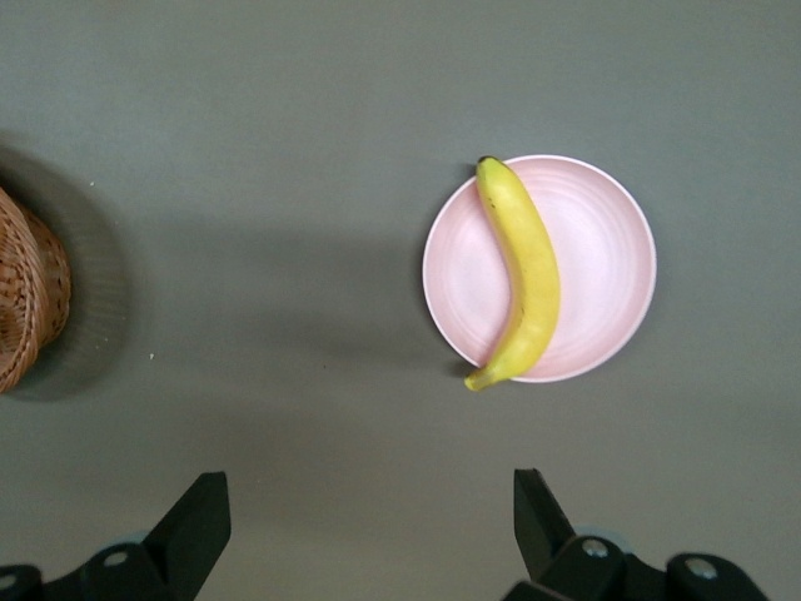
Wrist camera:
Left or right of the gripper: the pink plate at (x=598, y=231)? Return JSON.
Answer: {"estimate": "right"}
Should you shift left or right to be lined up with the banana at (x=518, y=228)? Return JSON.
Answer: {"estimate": "right"}
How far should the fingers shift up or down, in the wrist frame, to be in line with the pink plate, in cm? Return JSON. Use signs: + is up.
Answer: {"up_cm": 9.1}
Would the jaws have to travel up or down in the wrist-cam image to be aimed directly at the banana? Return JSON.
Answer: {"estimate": "up"}
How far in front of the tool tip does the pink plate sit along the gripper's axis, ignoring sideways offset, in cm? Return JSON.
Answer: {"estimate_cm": 25.9}
